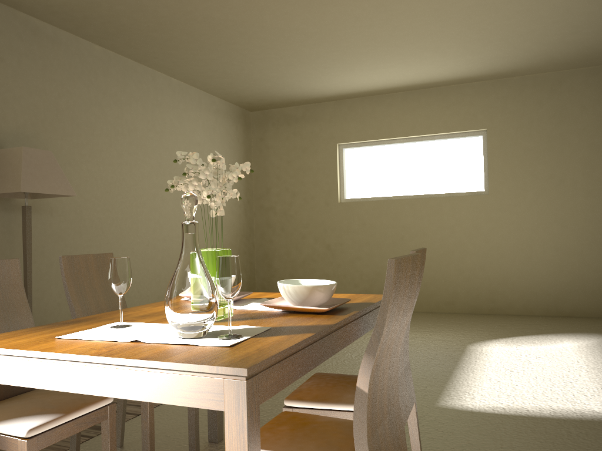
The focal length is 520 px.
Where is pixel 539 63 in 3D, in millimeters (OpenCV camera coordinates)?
(2757, -1880, 6029)

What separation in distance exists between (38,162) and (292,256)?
14.3 ft

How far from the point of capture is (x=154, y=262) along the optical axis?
577 centimetres

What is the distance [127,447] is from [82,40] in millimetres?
3817

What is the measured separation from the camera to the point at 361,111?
7.32m

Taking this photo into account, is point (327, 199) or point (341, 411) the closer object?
point (341, 411)

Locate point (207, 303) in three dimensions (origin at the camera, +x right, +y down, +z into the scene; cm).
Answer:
(-27, 22, 148)

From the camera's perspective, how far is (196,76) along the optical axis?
243 inches

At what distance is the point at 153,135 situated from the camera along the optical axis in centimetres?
583

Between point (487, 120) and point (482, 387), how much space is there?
410 centimetres

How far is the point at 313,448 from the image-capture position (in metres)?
1.46

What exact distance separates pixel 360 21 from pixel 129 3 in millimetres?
1988

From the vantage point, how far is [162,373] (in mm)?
1249

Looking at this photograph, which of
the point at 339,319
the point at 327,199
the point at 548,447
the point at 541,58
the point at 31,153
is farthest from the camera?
the point at 327,199

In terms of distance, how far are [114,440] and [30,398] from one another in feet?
1.17

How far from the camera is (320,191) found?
24.8 ft

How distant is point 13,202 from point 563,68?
6.08m

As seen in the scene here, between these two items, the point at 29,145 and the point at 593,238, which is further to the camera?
the point at 593,238

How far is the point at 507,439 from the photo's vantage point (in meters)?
2.68

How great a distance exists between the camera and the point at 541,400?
3.28 metres

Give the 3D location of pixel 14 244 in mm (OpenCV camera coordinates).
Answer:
(-2296, 153, 4186)

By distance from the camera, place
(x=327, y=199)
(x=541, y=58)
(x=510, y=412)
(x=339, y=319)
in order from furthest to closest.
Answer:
(x=327, y=199) > (x=541, y=58) > (x=510, y=412) > (x=339, y=319)

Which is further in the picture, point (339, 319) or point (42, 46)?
point (42, 46)
